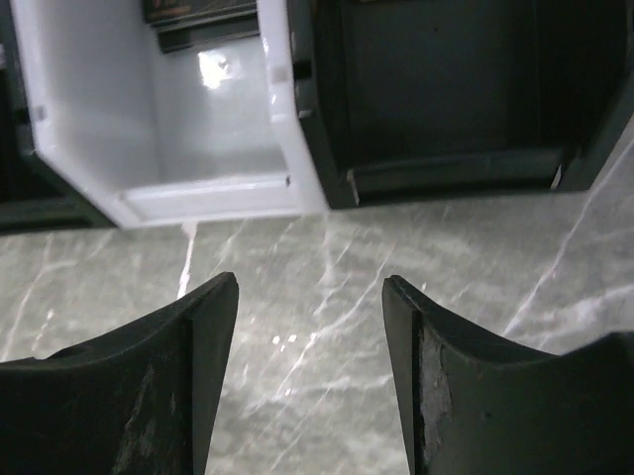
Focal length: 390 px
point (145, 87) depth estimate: 227mm
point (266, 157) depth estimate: 231mm
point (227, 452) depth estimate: 266mm
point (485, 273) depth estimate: 217mm
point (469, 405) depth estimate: 61mm
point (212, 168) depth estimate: 239mm
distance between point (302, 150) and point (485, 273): 126mm
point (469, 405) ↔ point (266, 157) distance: 193mm
